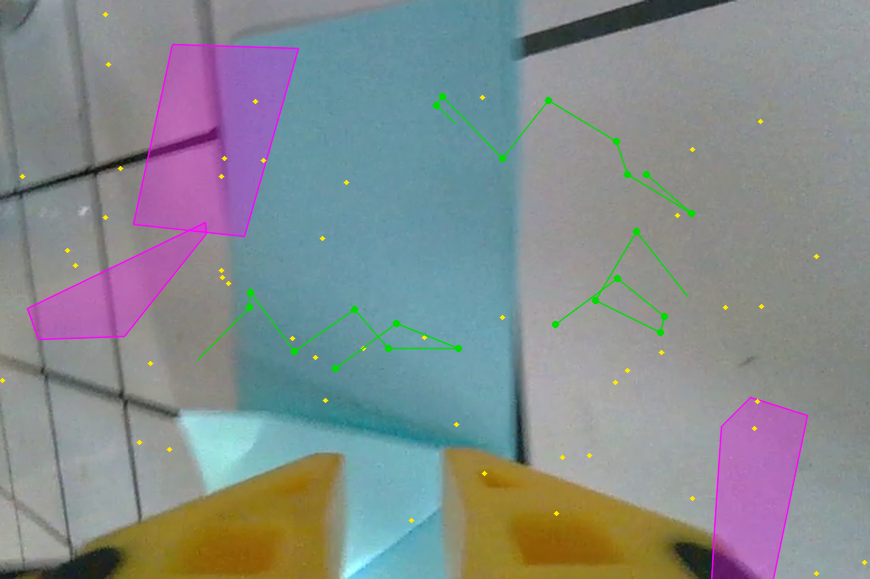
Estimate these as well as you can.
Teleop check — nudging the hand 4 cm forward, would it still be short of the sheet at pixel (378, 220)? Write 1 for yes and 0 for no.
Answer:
1
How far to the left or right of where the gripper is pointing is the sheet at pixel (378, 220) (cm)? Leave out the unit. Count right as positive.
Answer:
-0.2
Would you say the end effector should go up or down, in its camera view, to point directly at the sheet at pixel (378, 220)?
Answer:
up
